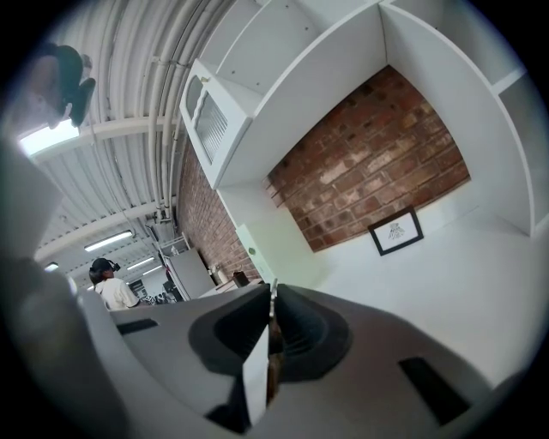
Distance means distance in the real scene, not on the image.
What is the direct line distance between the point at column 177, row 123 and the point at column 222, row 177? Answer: My estimate is 140.9 cm.
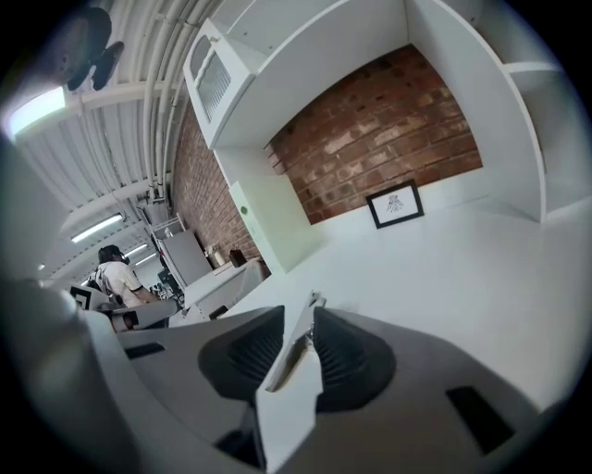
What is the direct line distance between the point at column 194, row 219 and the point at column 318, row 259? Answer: My estimate is 214.7 cm.
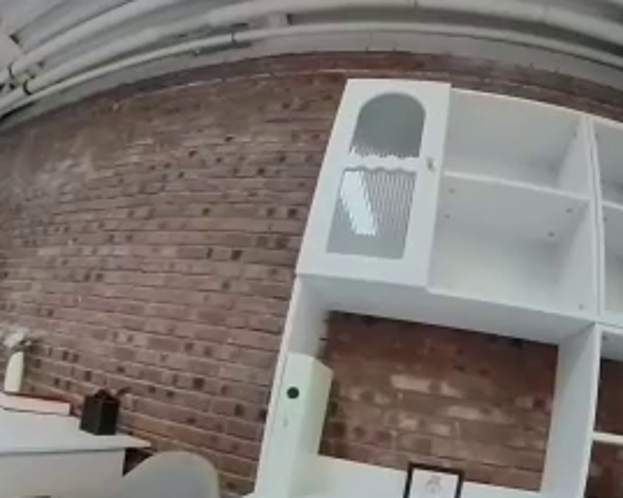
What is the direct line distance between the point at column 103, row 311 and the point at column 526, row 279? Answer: My estimate is 154.9 cm.
